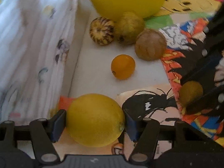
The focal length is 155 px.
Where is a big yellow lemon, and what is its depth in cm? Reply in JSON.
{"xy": [95, 119], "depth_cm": 12.5}
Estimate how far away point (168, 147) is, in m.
0.13
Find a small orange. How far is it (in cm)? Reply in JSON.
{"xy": [122, 66], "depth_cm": 19.7}
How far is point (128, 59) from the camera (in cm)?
20.0
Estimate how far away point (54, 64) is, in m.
0.17
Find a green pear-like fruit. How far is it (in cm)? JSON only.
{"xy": [129, 27], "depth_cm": 23.0}
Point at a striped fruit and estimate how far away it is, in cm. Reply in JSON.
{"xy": [102, 30], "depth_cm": 26.1}
